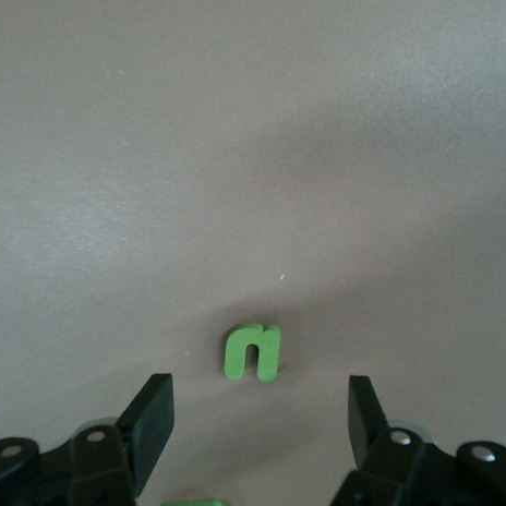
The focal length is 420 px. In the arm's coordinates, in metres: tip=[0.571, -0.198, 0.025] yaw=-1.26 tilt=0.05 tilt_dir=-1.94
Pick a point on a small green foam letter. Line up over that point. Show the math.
Small green foam letter: at (268, 352)
Where the gripper would land: (260, 381)
Offset right in the picture ≈ 0.004 m
Offset up in the picture ≈ 0.013 m
Picture right, in the arm's axes = (cos(yaw), sin(yaw)) = (cos(-1.26), sin(-1.26)) = (0.306, -0.952)
Picture up, in the arm's axes = (-sin(yaw), cos(yaw)) = (0.952, 0.306)
Move = offset right × picture right + offset up × picture up = 0.004 × (0.306, -0.952) + 0.013 × (0.952, 0.306) = (0.014, 0.000) m
Target = tip + move = (0.571, -0.198) + (0.014, 0.000) = (0.585, -0.198) m
Distance to move = √(0.014² + 0.000²) = 0.014 m
Lined up to begin with (within 0.02 m)? 0.014 < 0.02, so yes
